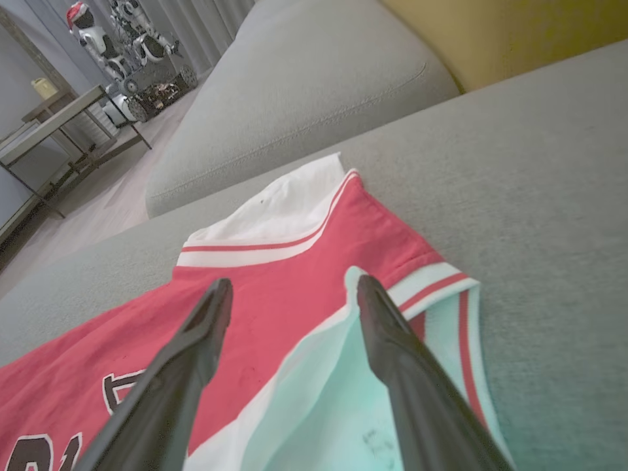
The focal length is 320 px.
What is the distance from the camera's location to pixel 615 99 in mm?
207

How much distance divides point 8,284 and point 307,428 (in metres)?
2.198

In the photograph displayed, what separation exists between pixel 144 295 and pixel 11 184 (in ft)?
8.495

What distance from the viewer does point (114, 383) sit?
0.182 metres

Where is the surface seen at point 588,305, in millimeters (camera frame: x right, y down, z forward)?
(105, 27, 126)

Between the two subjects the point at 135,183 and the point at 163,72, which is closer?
the point at 135,183

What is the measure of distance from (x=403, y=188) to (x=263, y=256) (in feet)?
0.334

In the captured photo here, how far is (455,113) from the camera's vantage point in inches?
10.65

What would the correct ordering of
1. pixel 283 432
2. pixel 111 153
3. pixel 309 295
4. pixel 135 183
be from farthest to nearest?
pixel 111 153
pixel 135 183
pixel 309 295
pixel 283 432

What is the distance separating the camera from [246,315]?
0.587 feet

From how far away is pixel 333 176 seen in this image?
22.7 centimetres

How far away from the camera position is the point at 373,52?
529 mm

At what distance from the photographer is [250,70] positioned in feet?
2.376

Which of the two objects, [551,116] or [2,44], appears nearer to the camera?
[551,116]

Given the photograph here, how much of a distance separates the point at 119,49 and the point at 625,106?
388.4 centimetres

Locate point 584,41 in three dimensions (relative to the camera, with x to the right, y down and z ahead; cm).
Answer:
(28.9, -20.8, 36.6)

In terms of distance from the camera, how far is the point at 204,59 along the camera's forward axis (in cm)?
335.5

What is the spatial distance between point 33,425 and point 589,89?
0.434m

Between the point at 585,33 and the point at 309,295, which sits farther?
the point at 585,33

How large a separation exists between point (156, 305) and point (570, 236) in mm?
232

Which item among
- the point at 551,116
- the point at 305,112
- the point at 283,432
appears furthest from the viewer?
the point at 305,112

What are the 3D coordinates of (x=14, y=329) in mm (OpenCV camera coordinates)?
(-343, 106, 328)

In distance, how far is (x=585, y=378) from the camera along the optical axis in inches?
4.35
